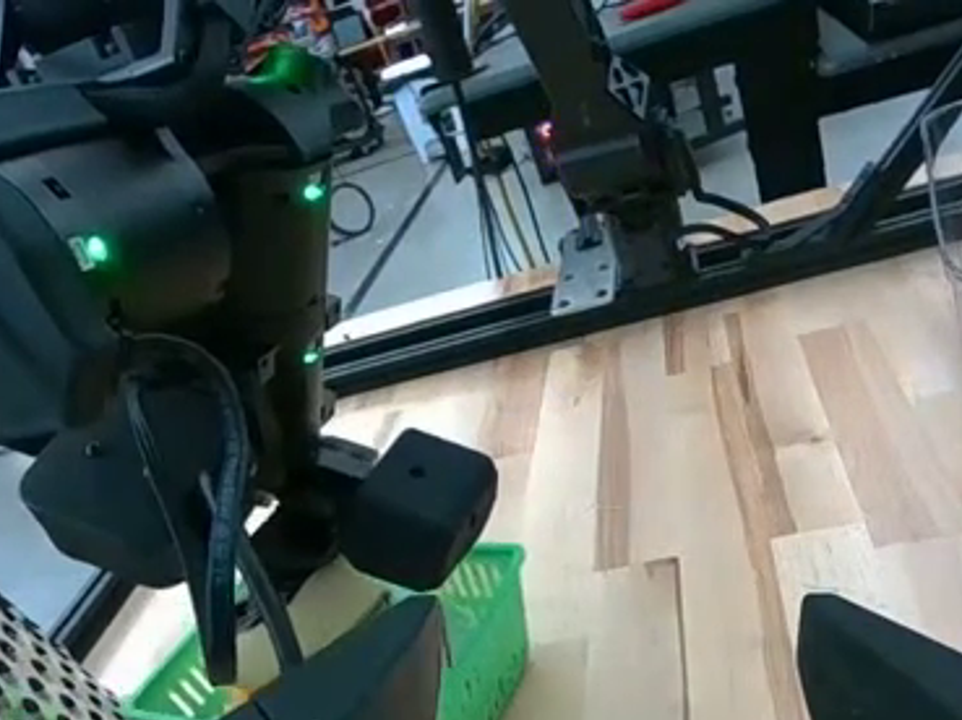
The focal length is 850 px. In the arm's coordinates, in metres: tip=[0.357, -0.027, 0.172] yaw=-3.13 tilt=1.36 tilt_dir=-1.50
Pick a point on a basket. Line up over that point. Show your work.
Basket: at (178, 703)
Spot straight below the gripper: below the picture
Offset right in the picture: about -0.223 m
Offset up in the picture: about 0.174 m
Picture right, in the arm's axes = (cos(yaw), sin(yaw)) = (cos(-3.13), sin(-3.13)) = (-1.000, -0.012)
Picture up, in the arm's axes = (-sin(yaw), cos(yaw)) = (0.012, -1.000)
Move = offset right * picture right + offset up * picture up = -0.223 * (-1.000, -0.012) + 0.174 * (0.012, -1.000) = (0.225, -0.171) m
New position = tip + move = (0.357, -0.027) + (0.225, -0.171) = (0.582, -0.198) m
Length of the move = sqrt(0.225^2 + (-0.171)^2) = 0.283 m
Already lined up (within 0.02 m)? 0.283 >= 0.02, so no
